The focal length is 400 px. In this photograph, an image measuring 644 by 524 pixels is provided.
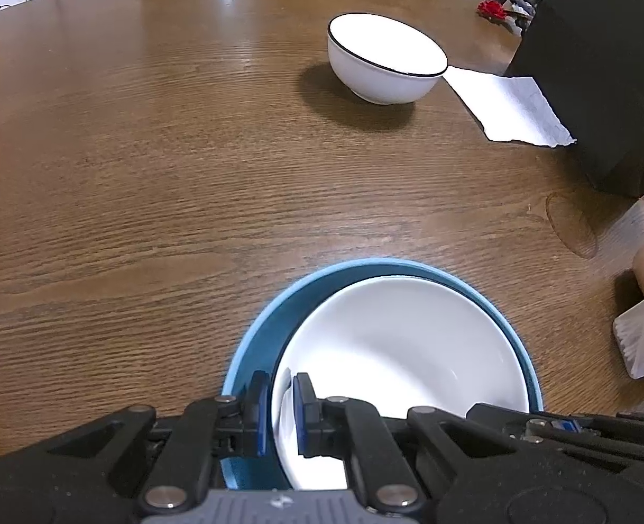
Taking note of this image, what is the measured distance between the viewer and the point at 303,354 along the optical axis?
148 mm

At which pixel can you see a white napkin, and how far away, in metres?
(510, 107), 0.419 metres

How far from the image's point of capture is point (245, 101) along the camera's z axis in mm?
320

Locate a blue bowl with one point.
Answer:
[264,322]

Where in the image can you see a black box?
[618,63]

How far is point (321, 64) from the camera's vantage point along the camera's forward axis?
37.5cm

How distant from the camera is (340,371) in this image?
0.168m

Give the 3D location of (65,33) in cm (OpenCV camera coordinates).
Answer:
(-30.7, -29.2, 35.1)

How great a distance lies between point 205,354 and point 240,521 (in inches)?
6.62

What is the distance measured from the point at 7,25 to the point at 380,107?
54.4cm

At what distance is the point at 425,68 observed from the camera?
1.131 ft

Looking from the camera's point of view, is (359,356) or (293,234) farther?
(293,234)

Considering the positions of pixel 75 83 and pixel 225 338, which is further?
pixel 75 83

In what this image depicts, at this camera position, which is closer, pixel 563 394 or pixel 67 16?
pixel 563 394

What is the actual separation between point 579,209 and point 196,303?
1.268 feet

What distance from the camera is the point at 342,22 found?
12.83 inches

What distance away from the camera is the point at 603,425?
12.1 cm

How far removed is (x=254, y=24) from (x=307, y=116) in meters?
0.184

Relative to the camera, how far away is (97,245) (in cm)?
22.7

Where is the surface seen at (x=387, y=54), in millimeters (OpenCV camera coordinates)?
(69, -205, 350)
